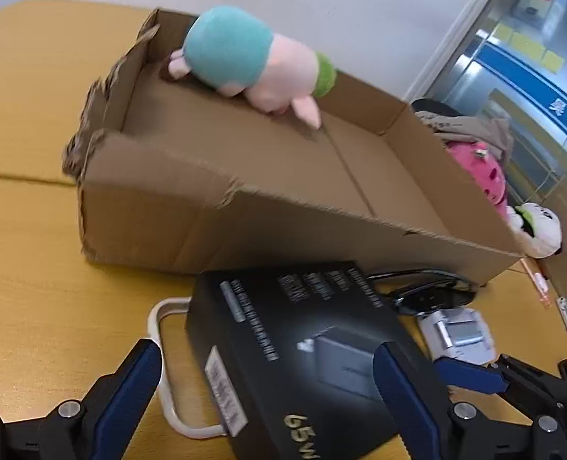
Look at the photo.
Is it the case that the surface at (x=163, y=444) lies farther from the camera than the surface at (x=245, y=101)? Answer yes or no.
No.

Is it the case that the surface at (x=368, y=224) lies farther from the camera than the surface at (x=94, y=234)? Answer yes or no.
Yes.

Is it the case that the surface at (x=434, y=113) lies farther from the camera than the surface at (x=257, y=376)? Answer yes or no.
Yes.

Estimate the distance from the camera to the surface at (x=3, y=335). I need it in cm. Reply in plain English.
The picture puts the surface at (x=3, y=335) at a depth of 10.7 centimeters.

